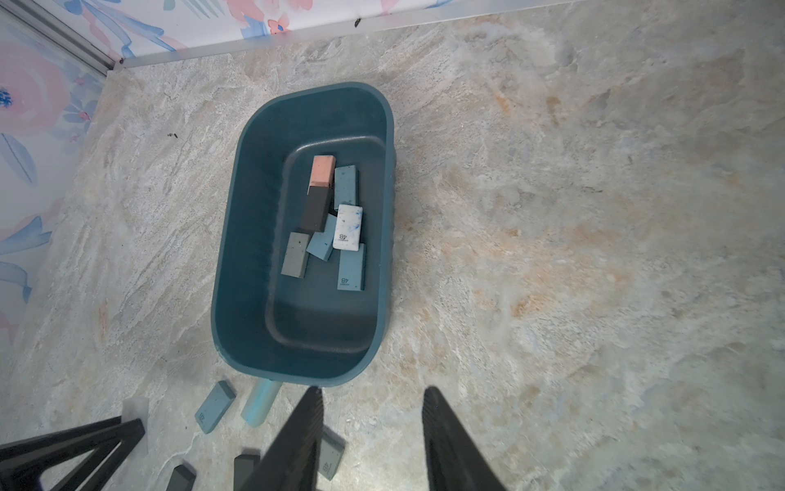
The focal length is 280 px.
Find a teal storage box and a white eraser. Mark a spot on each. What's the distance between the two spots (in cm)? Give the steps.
Teal storage box: pixel (298, 331), depth ≈ 28.7 cm
White eraser: pixel (350, 213), depth ≈ 28.0 cm
Difference across the image ≈ 12.6 cm
Depth difference = 28.7 - 28.0 = 0.7 cm
Total distance = sqrt(difference across the image^2 + depth difference^2) = sqrt(12.6^2 + 0.7^2) = 12.6 cm
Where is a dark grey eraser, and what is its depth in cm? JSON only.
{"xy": [246, 461], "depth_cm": 27.1}
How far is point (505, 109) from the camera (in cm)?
27.3
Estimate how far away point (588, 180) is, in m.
0.24
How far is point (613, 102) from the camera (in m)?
0.24
